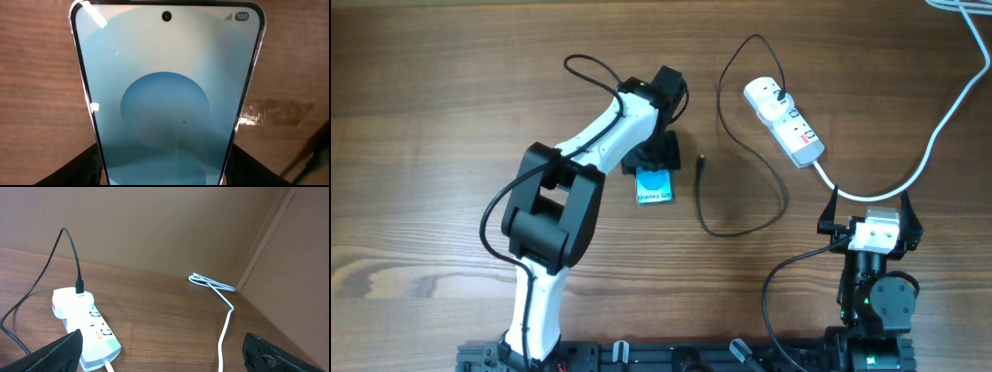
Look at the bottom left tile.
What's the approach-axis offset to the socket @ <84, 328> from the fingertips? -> 6.2 inches ahead.
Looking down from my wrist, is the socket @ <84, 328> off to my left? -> Yes
